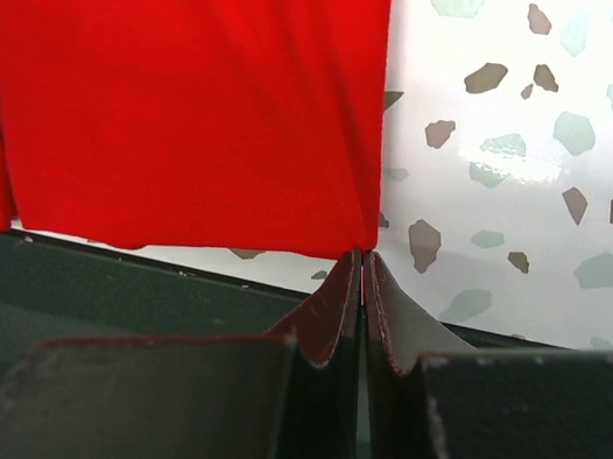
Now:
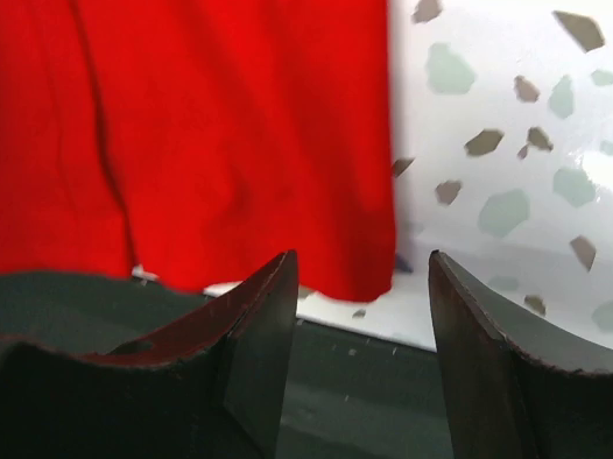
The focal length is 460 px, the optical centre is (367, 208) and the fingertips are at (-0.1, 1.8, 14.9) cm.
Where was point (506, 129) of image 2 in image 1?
[511, 65]
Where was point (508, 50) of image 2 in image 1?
out of view
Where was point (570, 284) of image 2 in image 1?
[557, 239]
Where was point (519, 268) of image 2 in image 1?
[507, 222]
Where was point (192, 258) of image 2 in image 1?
[122, 211]
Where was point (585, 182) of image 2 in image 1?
[586, 128]
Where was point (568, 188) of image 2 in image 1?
[568, 134]
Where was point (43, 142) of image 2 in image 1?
out of view
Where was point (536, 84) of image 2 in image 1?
[549, 15]
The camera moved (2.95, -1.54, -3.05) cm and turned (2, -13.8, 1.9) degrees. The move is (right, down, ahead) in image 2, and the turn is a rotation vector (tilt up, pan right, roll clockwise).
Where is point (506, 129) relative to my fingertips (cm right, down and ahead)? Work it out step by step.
Same point in image 1: (511, 65)
Lens distortion: small
With the camera's turn undone = (511, 65) rotated by (-2, 13.8, -1.9) degrees = (637, 60)
Parallax in x = 637 - 506 = 131 px
Pixels from centre = 637 - 367 = 270 px
Depth = (focal length * move right - pixels from centre * move ahead) / parallax = (460 * 2.95 - 270 * (-3.05)) / 131 = (1357 - (-823.5)) / 131 = 2180.5 / 131 = 16.6 cm
Right of the camera = (x - centre x) * depth / focal length = (506 - 367) * 16.6 / 460 = 5.0 cm
Down from the camera = (y - centre y) * depth / focal length = (129 - 208) * 16.6 / 460 = -2.9 cm
Offset = (right, down, depth) - fingertips = (5.0, -2.9, 16.6) - (-0.1, 1.8, 14.9) = (5.1, -4.7, 1.7) cm
Is that point where the fingertips would close? no
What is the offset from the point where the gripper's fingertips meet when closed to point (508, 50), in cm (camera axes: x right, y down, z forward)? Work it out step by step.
Same point in image 1: out of view, so can't triangulate
Estimated depth ≈ 15.7 cm
Right of the camera = (x - centre x) * depth / focal length = (508 - 367) * 15.7 / 460 = 4.8 cm
Down from the camera = (y - centre y) * depth / focal length = (50 - 208) * 15.7 / 460 = -5.4 cm
Offset = (right, down, depth) - fingertips = (4.8, -5.4, 15.7) - (-0.1, 1.8, 14.9) = (4.9, -7.2, 0.8) cm
Is that point where the fingertips would close? no
